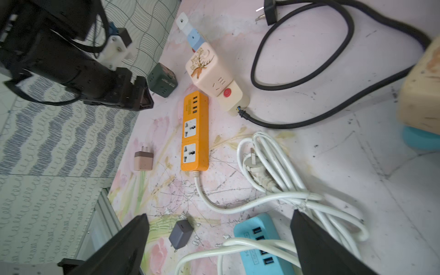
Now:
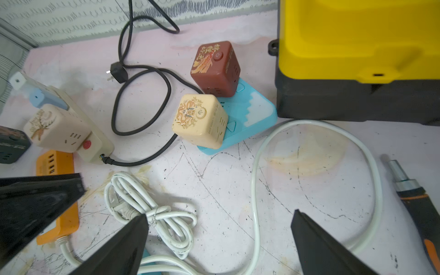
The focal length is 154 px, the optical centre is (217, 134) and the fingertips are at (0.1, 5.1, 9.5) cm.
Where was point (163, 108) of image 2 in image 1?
[334, 58]
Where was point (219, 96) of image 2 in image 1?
out of view
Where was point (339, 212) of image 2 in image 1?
out of view
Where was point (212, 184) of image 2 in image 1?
[411, 197]
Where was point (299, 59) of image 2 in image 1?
out of view
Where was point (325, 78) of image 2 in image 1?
out of view
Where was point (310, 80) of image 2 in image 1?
out of view
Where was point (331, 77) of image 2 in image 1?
out of view
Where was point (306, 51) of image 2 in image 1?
out of view
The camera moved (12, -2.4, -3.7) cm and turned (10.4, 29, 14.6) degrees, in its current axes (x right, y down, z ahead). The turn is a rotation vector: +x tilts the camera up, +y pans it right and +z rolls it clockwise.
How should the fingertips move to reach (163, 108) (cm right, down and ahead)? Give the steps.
Match in image 1: (334, 58)
Lens distortion: small
Without the rotation = (334, 58) rotated by (-10.4, -29, -14.6) degrees = (223, 88)
Shift in x = 223 - 163 = 60 px
Pixels from centre = 223 - 217 = 6 px
Depth = (focal length * move right - pixels from centre * move ahead) / shift = (154 * 12 - 6 * (-3.7)) / 60 = (1848 - (-22.2)) / 60 = 1870.2 / 60 = 31.2 cm
Right of the camera ~ -10.9 cm
Down from the camera ~ -5.0 cm
Offset = (right, down, depth) - fingertips = (-10.9, -5.0, 31.2) - (0.1, 5.1, 9.5) = (-11.0, -10.1, 21.7) cm
If I closed now, would that point be between the fingertips? no
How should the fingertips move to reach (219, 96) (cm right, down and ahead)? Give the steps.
Match in image 1: out of view, so can't triangulate
Depth ~ 25.9 cm
Right of the camera ~ 0.4 cm
Down from the camera ~ -6.0 cm
Offset = (right, down, depth) - fingertips = (0.4, -6.0, 25.9) - (0.1, 5.1, 9.5) = (0.3, -11.1, 16.4) cm
If I closed now, would that point be between the fingertips? no
